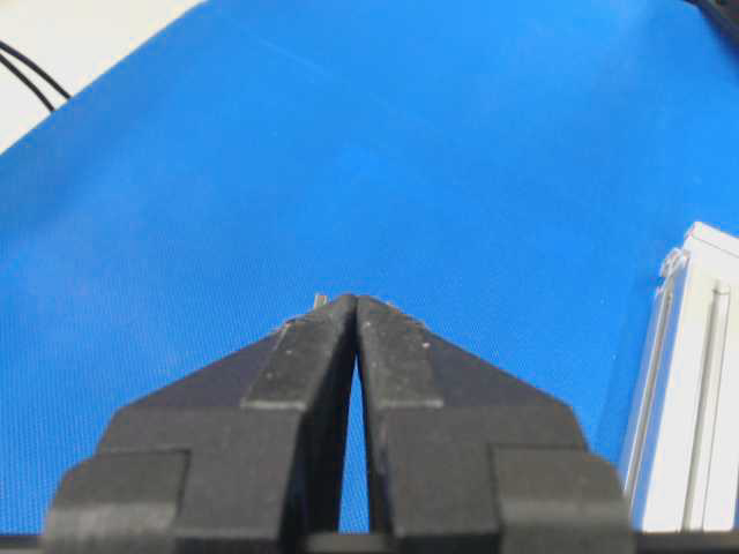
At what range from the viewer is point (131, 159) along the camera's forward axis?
30.5cm

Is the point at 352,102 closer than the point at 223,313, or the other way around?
the point at 223,313

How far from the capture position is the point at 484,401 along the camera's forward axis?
86 millimetres

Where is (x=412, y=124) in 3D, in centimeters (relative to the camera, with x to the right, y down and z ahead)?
(2.3, -7.8, 36.0)

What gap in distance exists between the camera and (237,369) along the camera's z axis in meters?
0.10

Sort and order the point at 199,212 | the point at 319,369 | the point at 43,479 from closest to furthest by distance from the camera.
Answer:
the point at 319,369 < the point at 43,479 < the point at 199,212

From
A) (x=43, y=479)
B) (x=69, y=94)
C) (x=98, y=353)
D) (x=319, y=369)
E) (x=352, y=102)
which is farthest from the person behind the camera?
(x=352, y=102)

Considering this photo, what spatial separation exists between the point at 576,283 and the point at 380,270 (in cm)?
8.6

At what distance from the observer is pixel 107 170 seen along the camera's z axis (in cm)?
29.9

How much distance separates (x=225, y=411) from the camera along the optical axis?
7.9cm

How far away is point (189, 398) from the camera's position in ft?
0.28

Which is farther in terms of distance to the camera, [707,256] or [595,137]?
[595,137]

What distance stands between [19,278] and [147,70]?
0.13m

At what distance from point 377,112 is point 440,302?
114 mm

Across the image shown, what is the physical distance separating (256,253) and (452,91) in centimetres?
15.4

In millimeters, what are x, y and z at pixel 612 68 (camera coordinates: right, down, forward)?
(140, -124, 425)

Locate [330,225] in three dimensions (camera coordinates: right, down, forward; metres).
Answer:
(-0.014, -0.025, 0.307)

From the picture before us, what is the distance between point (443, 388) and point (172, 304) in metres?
0.19

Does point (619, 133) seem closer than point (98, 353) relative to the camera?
No

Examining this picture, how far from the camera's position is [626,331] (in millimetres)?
305

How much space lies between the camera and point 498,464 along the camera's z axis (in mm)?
71

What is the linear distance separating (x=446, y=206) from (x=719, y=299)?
0.385ft

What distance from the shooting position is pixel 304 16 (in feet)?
1.28
